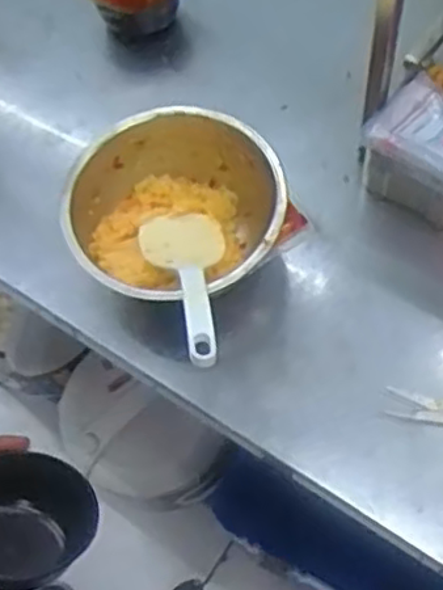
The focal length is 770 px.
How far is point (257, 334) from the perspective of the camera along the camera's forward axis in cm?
63.9

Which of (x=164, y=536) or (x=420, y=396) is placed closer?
(x=420, y=396)

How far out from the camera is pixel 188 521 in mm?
1364

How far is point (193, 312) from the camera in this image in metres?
0.549

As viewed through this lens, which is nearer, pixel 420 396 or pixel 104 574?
pixel 420 396

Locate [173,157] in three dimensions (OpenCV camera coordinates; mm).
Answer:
(-39, -115, 667)

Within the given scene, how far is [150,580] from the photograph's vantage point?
53.67 inches

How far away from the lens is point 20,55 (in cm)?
79.3

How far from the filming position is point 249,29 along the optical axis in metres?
0.809

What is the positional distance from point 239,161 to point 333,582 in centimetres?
48.9

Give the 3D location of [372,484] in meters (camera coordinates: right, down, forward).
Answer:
(0.115, 0.144, 0.570)

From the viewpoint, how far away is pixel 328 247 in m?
0.670

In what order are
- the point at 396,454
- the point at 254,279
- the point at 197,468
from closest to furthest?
the point at 396,454
the point at 254,279
the point at 197,468

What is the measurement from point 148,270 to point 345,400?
0.601ft

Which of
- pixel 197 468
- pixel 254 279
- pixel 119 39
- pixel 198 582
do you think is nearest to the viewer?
pixel 254 279

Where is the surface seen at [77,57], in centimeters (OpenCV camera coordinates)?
(-13.8, -23.1, 78.7)

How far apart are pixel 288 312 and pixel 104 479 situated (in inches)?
21.89

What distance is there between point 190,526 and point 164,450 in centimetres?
34.9

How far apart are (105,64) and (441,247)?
1.224ft

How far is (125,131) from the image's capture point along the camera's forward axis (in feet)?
2.117

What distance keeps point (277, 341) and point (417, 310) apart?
12.6cm

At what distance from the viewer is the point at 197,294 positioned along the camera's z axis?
1.836ft
